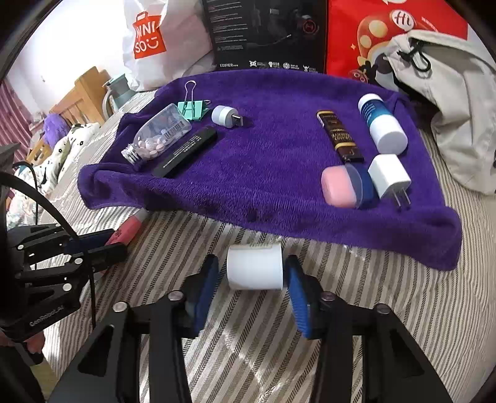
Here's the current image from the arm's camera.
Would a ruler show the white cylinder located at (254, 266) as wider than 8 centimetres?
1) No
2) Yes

1

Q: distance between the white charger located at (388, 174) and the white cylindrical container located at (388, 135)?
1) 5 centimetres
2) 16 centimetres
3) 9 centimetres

1

